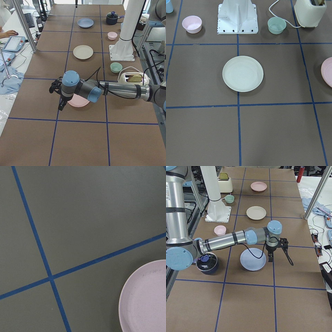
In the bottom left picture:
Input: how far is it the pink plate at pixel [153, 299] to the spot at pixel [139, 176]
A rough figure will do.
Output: 33cm
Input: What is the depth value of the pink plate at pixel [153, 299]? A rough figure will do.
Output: 38cm
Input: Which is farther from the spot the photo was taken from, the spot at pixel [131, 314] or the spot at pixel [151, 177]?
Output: The spot at pixel [151, 177]
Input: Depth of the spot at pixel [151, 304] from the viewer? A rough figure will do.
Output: 38cm
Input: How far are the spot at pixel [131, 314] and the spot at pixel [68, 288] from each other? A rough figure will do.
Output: 15cm
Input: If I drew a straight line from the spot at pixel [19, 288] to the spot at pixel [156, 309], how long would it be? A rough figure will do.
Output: 32cm
